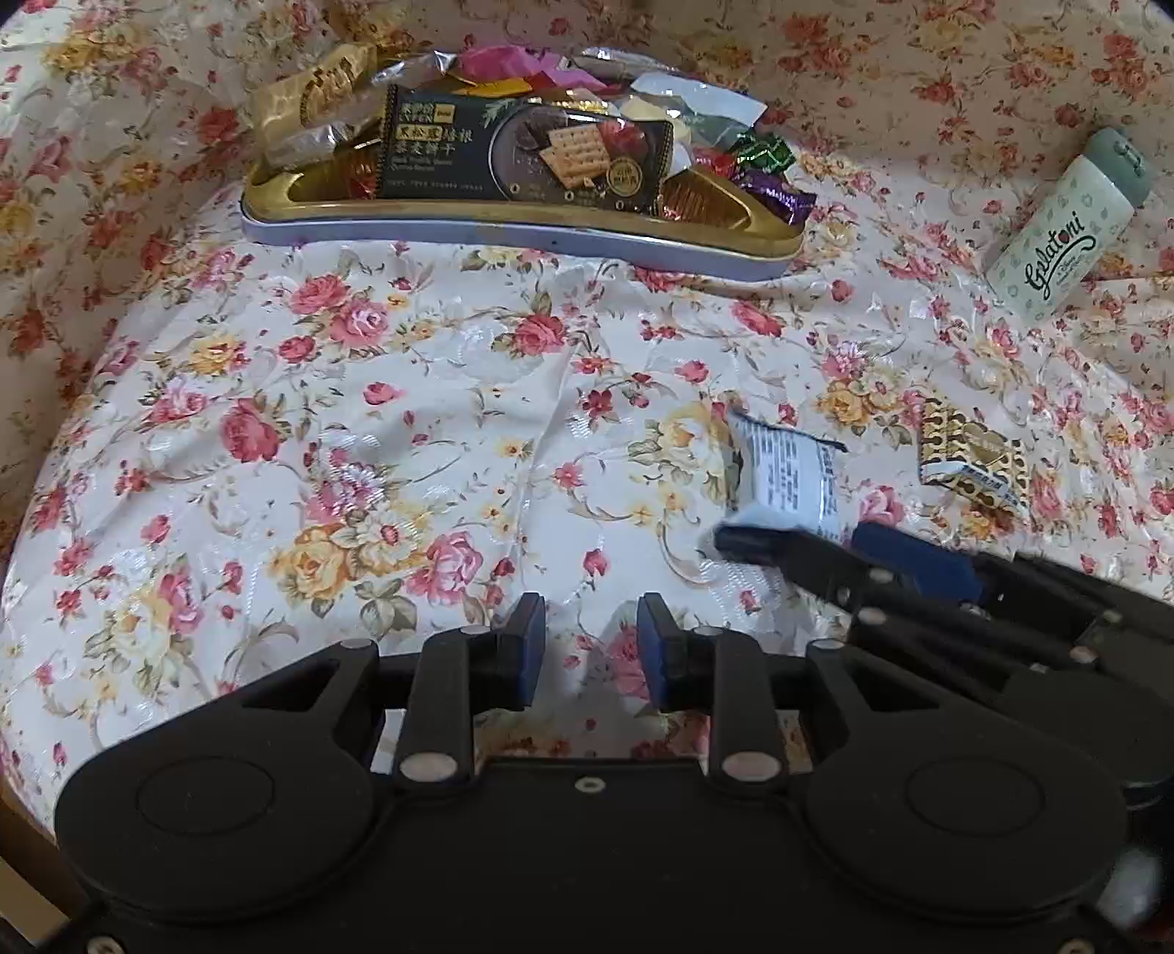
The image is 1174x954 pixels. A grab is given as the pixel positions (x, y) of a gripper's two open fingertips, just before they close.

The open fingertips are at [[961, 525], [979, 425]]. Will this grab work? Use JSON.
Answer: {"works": true}

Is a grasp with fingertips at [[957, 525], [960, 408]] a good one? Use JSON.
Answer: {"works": true}

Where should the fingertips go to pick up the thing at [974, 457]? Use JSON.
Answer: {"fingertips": [[966, 409], [982, 555]]}

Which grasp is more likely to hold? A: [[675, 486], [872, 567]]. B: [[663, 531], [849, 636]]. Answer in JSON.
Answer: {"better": "A", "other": "blocked"}

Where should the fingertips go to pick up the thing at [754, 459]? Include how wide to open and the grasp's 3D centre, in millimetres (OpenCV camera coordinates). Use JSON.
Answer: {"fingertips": [[708, 484], [849, 527]], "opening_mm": 60, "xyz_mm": [71, 11, 195]}

